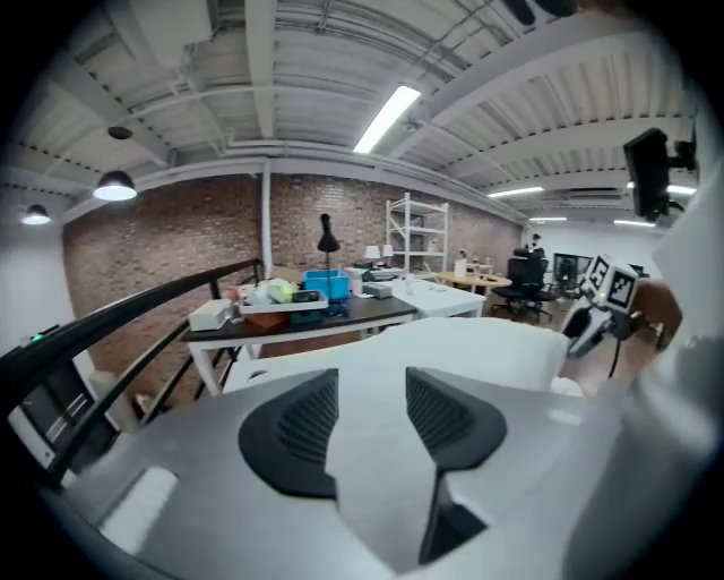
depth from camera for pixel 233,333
Roughly 63 cm
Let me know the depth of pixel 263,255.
Roughly 248 cm
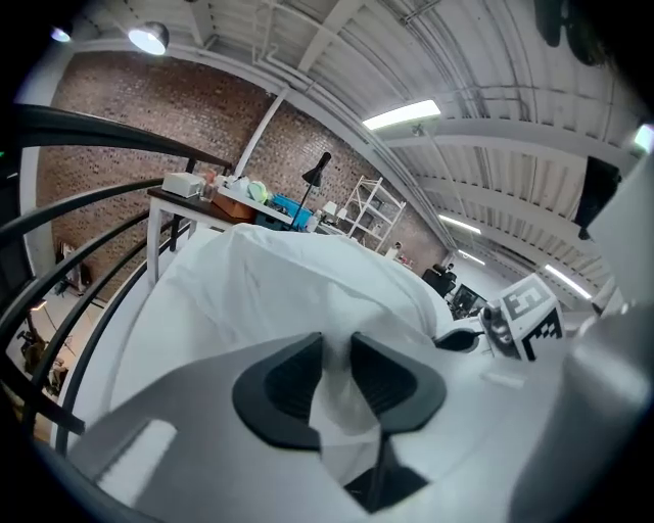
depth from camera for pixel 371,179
Roughly 322 cm
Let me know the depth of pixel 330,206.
Roughly 236 cm
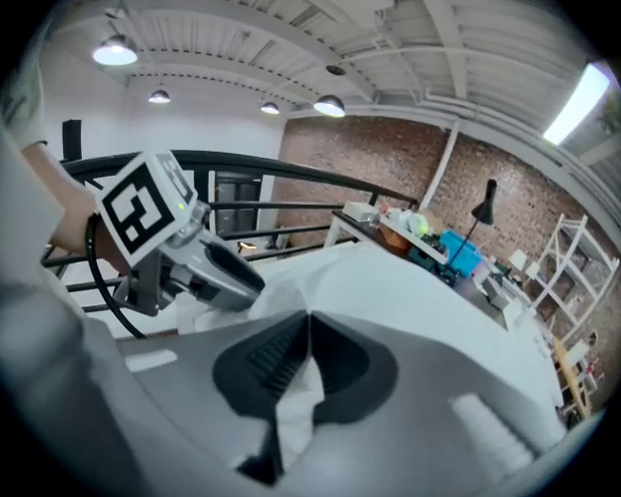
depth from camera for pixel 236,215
Roughly 596 cm
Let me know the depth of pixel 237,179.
Roughly 527 cm
